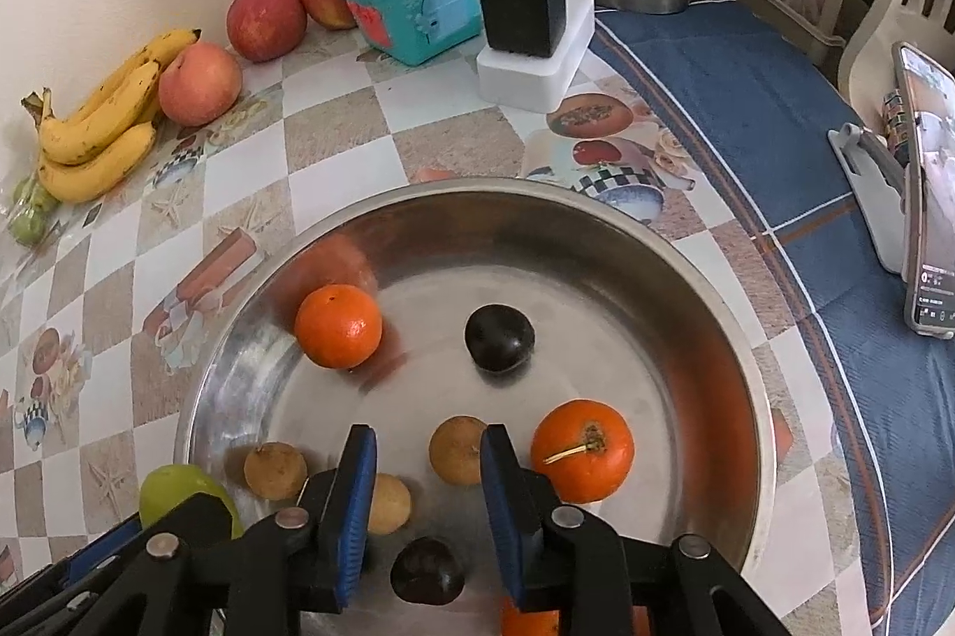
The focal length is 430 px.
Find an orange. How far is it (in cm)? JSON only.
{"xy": [339, 327], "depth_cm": 16.6}
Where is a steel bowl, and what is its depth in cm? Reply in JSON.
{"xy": [734, 336], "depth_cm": 12.4}
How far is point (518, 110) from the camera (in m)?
0.223
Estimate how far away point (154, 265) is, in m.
0.246
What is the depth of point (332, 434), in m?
0.180
